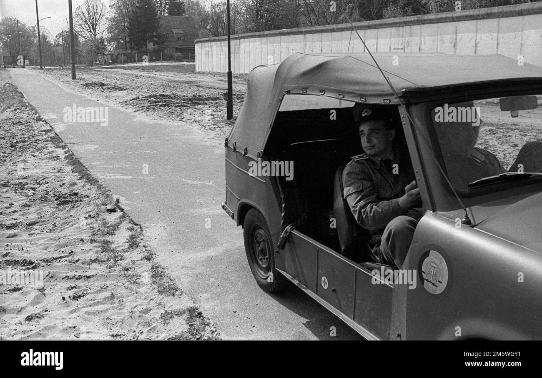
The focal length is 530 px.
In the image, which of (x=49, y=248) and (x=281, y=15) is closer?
(x=49, y=248)

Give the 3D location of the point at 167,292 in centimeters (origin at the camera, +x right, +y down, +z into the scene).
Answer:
(-93, 93, 480)

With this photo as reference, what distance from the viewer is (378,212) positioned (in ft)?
10.9

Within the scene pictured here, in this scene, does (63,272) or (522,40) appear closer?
(63,272)

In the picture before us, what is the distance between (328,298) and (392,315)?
0.75 metres

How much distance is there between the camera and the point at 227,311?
175 inches

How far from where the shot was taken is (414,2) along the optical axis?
35.3m

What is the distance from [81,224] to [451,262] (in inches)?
213

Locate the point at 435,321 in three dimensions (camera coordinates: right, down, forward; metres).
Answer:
(0.80, 0.65, 2.59)

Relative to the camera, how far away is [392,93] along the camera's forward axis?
9.59ft

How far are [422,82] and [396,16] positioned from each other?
34.4m

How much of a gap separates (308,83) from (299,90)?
0.13 m

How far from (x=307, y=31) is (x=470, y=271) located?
28.9 metres

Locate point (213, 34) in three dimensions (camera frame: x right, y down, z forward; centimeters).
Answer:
(-789, -2122, 7331)

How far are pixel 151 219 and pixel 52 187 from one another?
9.13ft

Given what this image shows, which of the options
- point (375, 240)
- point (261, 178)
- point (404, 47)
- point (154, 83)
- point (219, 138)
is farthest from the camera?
point (154, 83)

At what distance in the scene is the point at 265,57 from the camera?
3372cm

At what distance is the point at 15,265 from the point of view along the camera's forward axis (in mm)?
5395

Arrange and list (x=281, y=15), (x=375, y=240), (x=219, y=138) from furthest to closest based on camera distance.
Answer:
(x=281, y=15) > (x=219, y=138) > (x=375, y=240)

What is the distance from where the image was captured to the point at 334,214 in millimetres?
3873

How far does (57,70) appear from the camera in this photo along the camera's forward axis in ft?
204

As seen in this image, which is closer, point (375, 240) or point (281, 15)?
point (375, 240)

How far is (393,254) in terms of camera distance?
10.2ft
